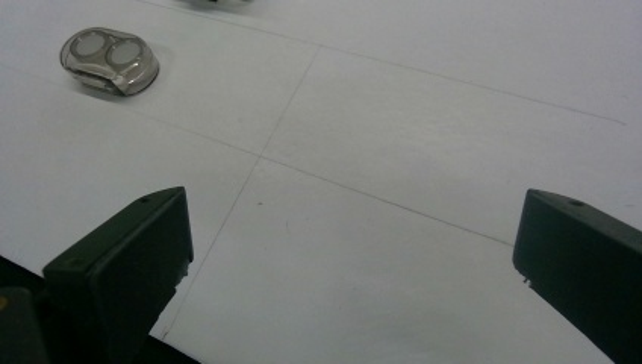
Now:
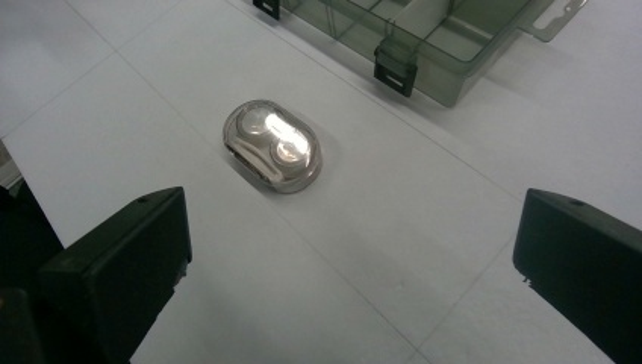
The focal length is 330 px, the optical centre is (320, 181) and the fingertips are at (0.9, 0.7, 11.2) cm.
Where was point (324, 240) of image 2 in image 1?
[174, 115]
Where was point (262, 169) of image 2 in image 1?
[104, 76]
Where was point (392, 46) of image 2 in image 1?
out of view
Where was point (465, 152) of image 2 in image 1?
[267, 26]
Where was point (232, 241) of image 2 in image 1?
[95, 144]
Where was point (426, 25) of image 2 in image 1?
out of view
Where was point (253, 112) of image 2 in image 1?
[85, 39]
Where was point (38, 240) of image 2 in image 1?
out of view
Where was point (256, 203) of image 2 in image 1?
[108, 110]
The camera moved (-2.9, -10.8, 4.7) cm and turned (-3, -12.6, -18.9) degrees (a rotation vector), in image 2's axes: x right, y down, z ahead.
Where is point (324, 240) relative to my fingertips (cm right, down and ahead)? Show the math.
Match in image 1: (174, 115)
Lens distortion: small
Corrected for the turn = (174, 115) rotated by (3, 12.6, 18.9) degrees = (281, 71)
Shift in y = 71 - 240 = -169 px
Pixels from centre = 71 - 181 = -110 px
Depth = (focal length * move down - pixels from centre * move ahead) / shift = (330 * (-10.8) - (-110) * 4.7) / (-169) = (-3564 - (-517)) / (-169) = -3047 / (-169) = 18.0 cm
Right of the camera = (x - centre x) * depth / focal length = (324 - 320) * 18.0 / 330 = 0.2 cm
Down from the camera = (y - centre y) * depth / focal length = (240 - 181) * 18.0 / 330 = 3.2 cm
From the fingertips = (right, down, depth) - fingertips = (0.2, 3.2, 18.0) - (0.9, 0.7, 11.2) = (-0.7, 2.5, 6.8) cm
Between the fingers? no
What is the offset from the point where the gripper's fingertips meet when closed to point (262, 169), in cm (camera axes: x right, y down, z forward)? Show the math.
Match in image 1: (104, 76)
Lens distortion: small
Corrected for the turn = (104, 76) rotated by (3, 12.6, 18.9) degrees = (234, 19)
Shift in y = 19 - 169 = -150 px
Pixels from centre = 19 - 181 = -162 px
Depth = (focal length * move down - pixels from centre * move ahead) / shift = (330 * (-10.8) - (-162) * 4.7) / (-150) = (-3564 - (-761.4)) / (-150) = -2802.6 / (-150) = 18.7 cm
Right of the camera = (x - centre x) * depth / focal length = (262 - 320) * 18.7 / 330 = -3.3 cm
Down from the camera = (y - centre y) * depth / focal length = (169 - 181) * 18.7 / 330 = -0.7 cm
From the fingertips = (right, down, depth) - fingertips = (-3.3, -0.7, 18.7) - (0.9, 0.7, 11.2) = (-4.2, -1.4, 7.5) cm
Between the fingers? no
